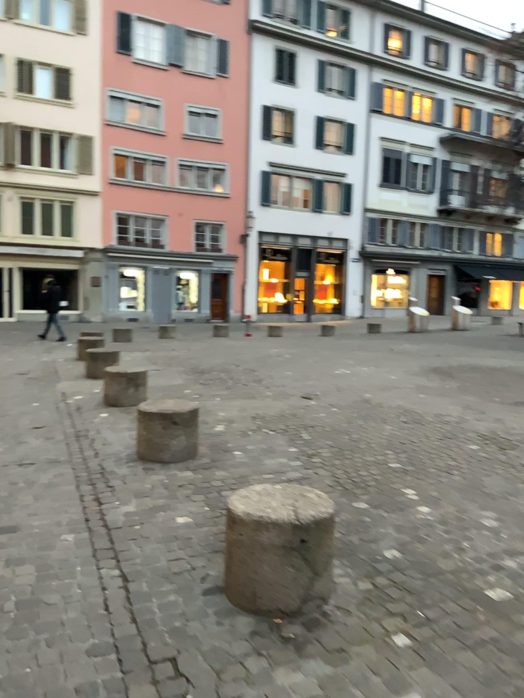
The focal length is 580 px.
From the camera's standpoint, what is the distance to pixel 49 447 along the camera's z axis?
175 inches

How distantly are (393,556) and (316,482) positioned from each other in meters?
1.12

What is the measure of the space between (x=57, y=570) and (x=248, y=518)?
0.97 m

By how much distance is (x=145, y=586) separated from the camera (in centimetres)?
258

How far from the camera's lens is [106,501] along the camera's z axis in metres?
3.53

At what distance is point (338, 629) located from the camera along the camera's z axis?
2.28 m

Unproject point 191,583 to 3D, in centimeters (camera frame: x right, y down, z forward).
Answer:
(-31, 108, 261)

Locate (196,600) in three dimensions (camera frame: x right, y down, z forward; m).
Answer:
(-0.27, 1.10, 2.47)

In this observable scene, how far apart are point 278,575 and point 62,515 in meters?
1.51

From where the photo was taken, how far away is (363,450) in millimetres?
4664

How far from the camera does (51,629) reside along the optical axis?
7.33ft

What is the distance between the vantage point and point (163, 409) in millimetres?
4461

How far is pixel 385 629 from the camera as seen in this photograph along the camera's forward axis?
2.30 metres

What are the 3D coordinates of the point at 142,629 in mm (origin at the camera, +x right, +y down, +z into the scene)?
(-464, 1125, 2271)

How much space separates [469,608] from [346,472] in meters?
1.74

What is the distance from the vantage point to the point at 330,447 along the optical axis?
4.69 meters

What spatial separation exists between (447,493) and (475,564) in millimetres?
977
